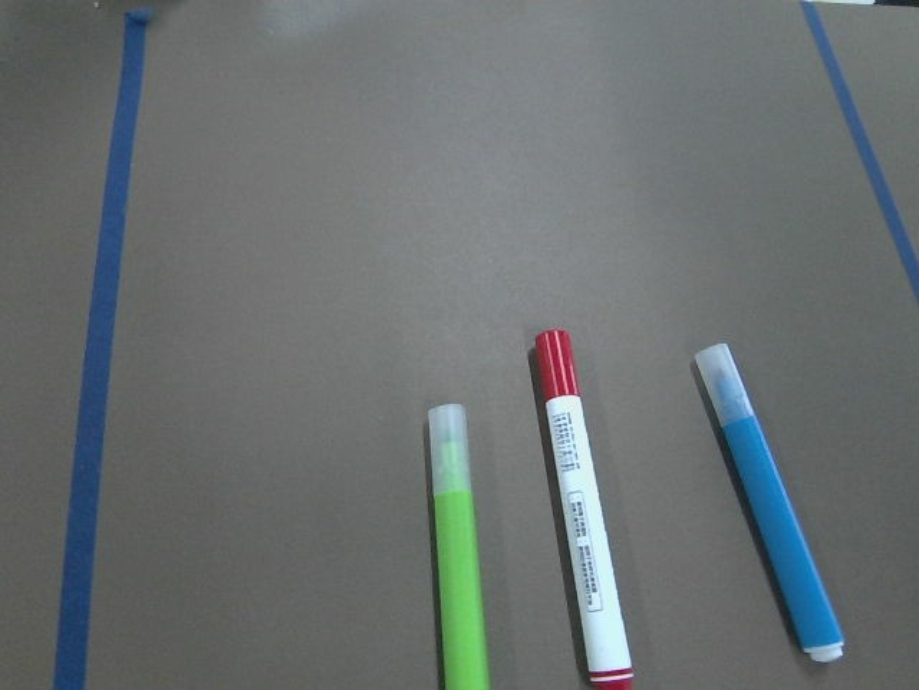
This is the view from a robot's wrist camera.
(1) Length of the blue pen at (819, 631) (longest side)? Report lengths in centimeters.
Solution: about 13.3 cm
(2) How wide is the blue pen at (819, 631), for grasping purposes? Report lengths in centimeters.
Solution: about 1.5 cm
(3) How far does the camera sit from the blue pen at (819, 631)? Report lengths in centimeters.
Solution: about 25.8 cm
